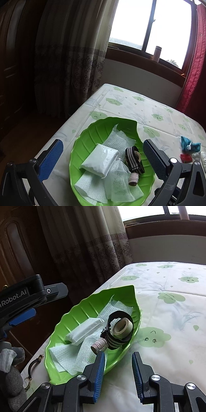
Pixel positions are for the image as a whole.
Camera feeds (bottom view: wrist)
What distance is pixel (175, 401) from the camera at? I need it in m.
around 0.050m
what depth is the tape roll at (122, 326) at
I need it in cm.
around 20.9cm
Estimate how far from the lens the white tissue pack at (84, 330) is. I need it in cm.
around 21.2cm
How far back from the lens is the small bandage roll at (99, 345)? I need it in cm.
around 15.9cm
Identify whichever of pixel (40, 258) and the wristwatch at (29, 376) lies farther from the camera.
pixel (40, 258)
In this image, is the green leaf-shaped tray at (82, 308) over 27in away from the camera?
nope
